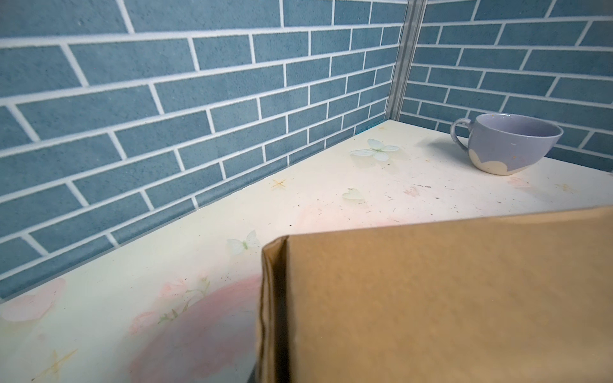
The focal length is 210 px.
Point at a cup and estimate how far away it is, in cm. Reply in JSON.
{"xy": [508, 142], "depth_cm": 35.5}
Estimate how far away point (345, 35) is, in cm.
45.3
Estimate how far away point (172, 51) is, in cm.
27.4
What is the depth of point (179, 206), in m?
0.369
